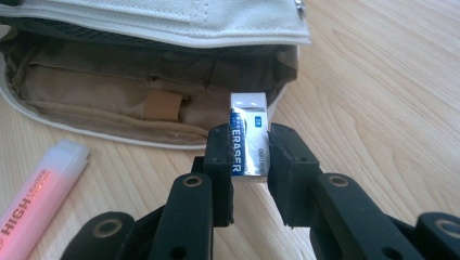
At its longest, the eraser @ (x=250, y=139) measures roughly 3.5 cm.
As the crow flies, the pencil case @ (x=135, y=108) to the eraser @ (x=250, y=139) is 11.2 cm.
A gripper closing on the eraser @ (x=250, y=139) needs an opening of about 1.4 cm.
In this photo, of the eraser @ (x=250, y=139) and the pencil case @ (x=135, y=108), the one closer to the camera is the eraser.
